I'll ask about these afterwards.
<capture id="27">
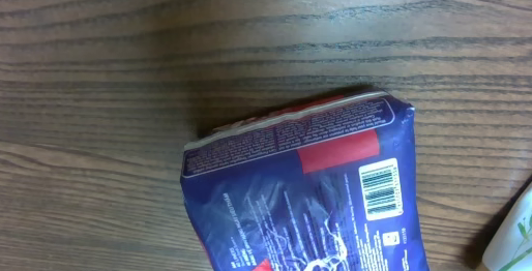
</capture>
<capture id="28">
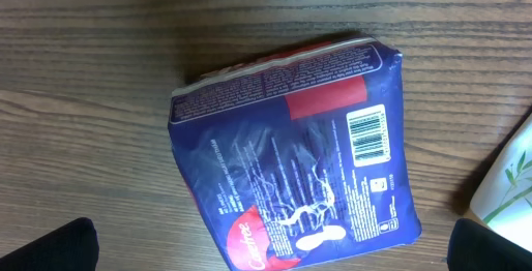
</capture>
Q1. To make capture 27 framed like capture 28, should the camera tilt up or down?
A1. down

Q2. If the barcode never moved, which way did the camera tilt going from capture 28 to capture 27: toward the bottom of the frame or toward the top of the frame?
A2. toward the top of the frame

